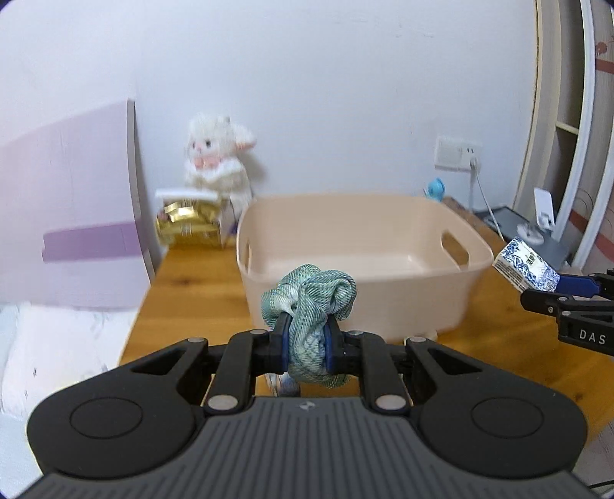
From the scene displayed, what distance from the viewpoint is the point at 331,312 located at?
13.5 centimetres

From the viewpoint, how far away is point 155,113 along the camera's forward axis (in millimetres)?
568

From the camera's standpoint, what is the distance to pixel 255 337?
105 millimetres

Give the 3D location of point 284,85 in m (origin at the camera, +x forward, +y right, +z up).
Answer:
(0.587, -0.054, 0.381)

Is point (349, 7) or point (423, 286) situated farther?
point (349, 7)

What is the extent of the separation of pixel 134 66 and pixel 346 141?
575mm

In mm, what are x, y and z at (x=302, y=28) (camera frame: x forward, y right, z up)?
(516, -13, 505)

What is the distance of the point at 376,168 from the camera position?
72.8cm

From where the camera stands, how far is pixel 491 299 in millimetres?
398

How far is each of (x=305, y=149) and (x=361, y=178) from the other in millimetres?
170

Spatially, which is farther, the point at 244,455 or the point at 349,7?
the point at 349,7

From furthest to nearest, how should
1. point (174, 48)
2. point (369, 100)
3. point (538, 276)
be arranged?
point (369, 100)
point (174, 48)
point (538, 276)

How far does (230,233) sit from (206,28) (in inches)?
19.16

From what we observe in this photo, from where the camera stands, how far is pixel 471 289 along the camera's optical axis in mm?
293

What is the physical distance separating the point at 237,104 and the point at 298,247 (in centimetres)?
39.0

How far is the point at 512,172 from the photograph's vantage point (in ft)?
2.571

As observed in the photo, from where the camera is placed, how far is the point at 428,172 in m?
0.753

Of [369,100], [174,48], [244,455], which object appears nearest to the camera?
[244,455]

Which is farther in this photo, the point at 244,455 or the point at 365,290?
the point at 365,290

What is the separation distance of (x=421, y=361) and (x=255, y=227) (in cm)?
35.7

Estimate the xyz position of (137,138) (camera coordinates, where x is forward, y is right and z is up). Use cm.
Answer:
(58.9, -42.6, 27.8)

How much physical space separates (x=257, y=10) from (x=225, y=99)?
0.235 metres

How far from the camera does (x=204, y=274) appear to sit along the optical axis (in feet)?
1.478
